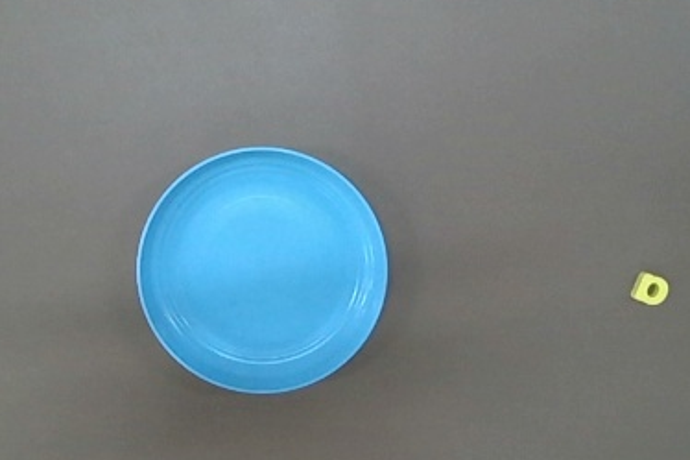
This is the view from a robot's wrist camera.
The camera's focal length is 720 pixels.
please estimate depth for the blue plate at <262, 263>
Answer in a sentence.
From the viewpoint of this photo, the blue plate at <262, 263> is 58.3 cm away.

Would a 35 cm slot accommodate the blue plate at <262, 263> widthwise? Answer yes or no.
yes

